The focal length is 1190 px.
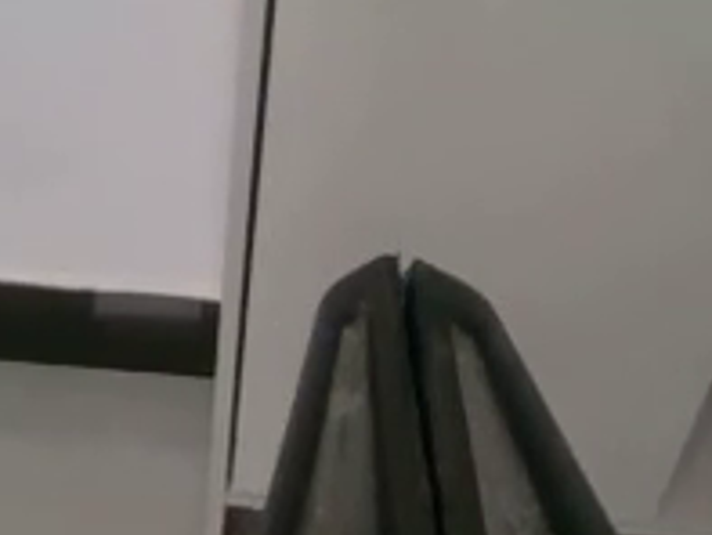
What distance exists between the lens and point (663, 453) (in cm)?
54.7

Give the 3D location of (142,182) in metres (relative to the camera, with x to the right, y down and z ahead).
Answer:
(-0.128, -0.050, 0.699)

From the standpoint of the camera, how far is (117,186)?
0.700 metres

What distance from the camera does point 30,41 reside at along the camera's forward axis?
652mm

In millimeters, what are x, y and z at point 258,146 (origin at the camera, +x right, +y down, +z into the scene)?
(-38, -45, 444)

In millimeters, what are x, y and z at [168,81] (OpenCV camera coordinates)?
(-107, -104, 668)

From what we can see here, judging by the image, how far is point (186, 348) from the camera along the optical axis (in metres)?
0.754

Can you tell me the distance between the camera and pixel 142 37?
0.653 meters

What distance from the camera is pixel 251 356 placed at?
49.9 centimetres

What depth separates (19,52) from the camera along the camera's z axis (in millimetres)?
655

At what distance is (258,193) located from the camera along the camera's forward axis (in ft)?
1.494

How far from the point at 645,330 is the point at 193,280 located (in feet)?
1.062

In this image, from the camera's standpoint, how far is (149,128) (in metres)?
0.681
